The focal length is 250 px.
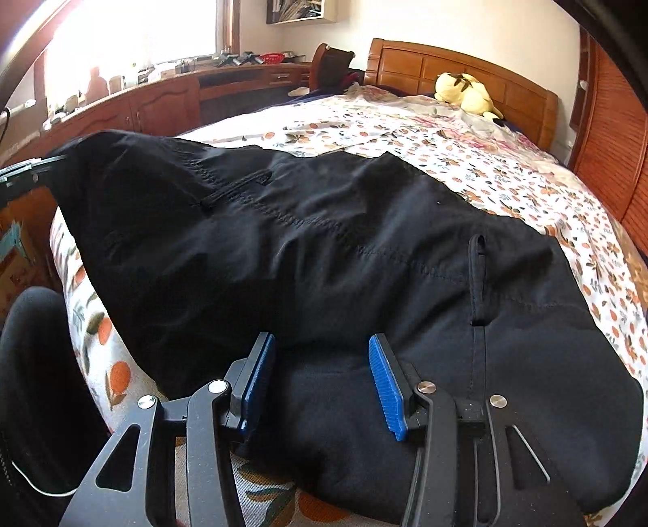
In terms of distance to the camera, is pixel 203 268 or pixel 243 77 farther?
pixel 243 77

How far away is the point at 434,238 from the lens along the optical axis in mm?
167

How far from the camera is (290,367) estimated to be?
0.115 m

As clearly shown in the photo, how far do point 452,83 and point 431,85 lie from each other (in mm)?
247

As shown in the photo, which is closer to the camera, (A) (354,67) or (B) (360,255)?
(B) (360,255)

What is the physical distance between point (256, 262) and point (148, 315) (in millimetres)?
65

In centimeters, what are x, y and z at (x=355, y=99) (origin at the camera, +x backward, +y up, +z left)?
(-102.4, 84.3, -14.9)

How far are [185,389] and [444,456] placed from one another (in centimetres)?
11.3

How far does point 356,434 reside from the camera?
9.0cm

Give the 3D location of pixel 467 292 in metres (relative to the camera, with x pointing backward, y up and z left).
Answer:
(-0.143, -0.012, -0.091)

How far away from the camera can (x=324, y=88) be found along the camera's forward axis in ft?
3.493

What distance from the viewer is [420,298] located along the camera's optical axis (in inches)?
5.47

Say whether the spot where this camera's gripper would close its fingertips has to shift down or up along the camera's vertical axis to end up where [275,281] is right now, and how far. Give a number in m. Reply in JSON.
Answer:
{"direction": "up", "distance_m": 0.032}

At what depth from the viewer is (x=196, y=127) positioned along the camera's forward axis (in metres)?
0.969

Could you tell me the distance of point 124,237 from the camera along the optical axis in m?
0.108

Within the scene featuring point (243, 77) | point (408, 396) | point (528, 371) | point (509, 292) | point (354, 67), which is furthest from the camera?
point (354, 67)

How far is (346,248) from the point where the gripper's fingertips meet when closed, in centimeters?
5.8

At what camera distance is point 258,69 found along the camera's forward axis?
1.104 metres

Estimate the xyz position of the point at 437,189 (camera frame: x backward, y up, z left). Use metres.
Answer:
(-0.227, 0.083, -0.113)

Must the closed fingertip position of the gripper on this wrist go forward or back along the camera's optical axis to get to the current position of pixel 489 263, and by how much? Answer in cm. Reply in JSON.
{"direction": "forward", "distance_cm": 3.0}

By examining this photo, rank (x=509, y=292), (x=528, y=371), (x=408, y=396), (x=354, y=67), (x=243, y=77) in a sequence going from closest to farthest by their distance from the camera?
(x=408, y=396) < (x=528, y=371) < (x=509, y=292) < (x=243, y=77) < (x=354, y=67)

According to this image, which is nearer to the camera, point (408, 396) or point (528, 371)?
point (408, 396)

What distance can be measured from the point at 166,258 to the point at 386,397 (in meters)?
0.124

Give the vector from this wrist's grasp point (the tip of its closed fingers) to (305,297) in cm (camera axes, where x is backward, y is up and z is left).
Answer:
(-0.2, 2.4, 1.1)

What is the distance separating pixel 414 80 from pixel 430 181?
165.1 centimetres

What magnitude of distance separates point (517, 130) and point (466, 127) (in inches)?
23.54

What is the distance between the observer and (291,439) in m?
0.091
